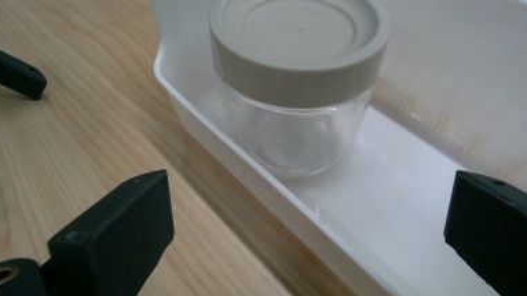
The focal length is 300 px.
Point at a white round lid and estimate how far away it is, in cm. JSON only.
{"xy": [299, 48], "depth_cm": 12.5}
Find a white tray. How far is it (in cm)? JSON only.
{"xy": [363, 211], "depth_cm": 17.4}
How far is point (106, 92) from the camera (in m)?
0.226
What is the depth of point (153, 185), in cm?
8.0
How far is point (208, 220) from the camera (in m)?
0.168
